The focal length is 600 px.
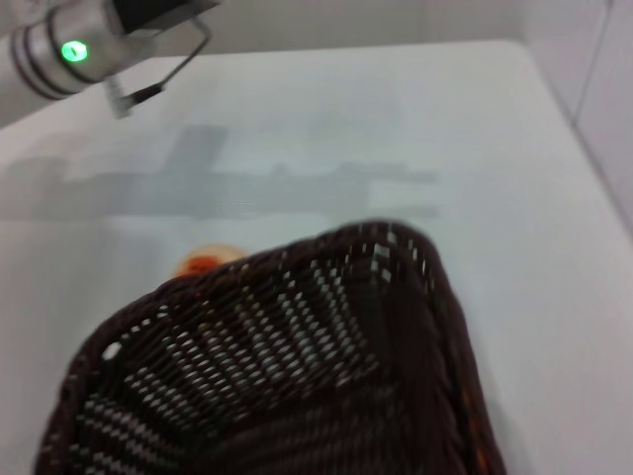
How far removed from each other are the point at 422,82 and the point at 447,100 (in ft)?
0.146

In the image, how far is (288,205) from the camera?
524mm

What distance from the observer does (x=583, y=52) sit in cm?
53.1

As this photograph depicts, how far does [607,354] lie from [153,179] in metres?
0.399

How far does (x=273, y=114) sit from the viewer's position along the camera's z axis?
0.629 metres

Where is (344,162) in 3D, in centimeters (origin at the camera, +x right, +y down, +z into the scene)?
(2.0, -7.2, 56.6)

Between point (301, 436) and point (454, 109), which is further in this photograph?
point (454, 109)

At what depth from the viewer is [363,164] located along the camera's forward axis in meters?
0.564

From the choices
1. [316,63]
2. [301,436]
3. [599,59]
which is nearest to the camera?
[301,436]

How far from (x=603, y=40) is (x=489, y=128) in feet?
0.452

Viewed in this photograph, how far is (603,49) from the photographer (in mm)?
490

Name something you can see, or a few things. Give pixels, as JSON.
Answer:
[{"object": "green light", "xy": [76, 51]}, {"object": "pastry", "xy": [202, 263]}]

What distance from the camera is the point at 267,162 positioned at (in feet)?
1.864

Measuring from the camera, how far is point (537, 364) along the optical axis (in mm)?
403

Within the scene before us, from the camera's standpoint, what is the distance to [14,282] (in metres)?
0.464

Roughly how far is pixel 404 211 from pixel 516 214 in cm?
9.4

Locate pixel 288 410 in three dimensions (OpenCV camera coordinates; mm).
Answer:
(-22, 106, 371)

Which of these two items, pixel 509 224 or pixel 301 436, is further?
pixel 509 224
